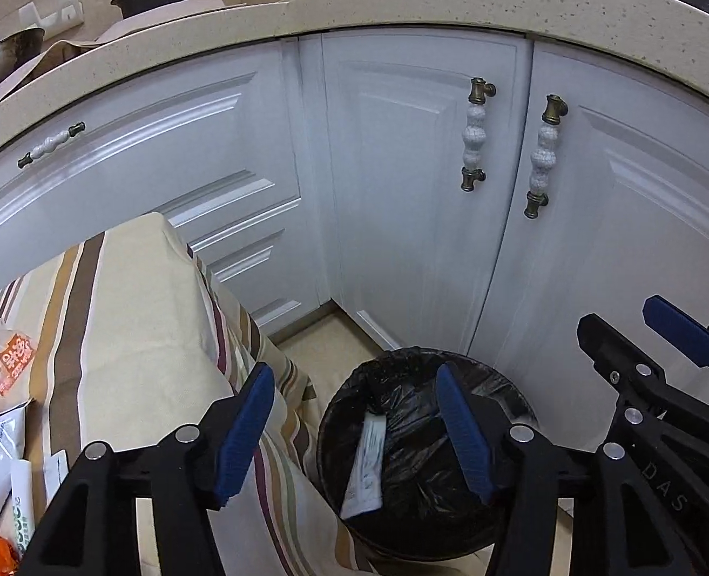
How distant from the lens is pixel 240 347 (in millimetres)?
270

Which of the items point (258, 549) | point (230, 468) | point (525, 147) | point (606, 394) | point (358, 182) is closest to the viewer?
point (230, 468)

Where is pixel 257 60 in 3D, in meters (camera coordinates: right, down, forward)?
(-0.158, -0.366, 0.431)

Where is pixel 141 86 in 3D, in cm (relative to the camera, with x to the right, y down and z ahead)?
(-30.6, -28.9, 34.0)

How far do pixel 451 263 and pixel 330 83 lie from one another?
0.34 meters

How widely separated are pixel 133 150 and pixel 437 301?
52.6 centimetres

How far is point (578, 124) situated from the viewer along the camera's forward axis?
213 millimetres

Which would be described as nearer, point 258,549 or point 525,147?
point 258,549

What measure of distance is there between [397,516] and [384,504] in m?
0.02

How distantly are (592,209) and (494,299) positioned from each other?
0.19 meters

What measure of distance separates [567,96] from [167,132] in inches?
20.34

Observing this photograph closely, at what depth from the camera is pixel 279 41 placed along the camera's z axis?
0.43m

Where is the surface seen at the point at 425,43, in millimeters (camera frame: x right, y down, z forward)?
(76, -264, 284)

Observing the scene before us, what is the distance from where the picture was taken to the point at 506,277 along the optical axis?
370 millimetres

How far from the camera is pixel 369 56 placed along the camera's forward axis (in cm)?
36.1

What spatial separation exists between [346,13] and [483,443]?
1.488ft

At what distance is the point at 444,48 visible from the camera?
10.69 inches

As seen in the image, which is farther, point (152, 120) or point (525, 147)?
point (152, 120)

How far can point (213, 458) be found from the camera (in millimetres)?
70

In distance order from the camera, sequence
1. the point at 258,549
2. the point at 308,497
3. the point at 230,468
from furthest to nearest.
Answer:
the point at 308,497 → the point at 258,549 → the point at 230,468

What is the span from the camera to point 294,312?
82.0 cm

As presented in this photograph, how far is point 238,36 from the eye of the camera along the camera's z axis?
37.3 cm

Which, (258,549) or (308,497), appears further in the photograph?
(308,497)
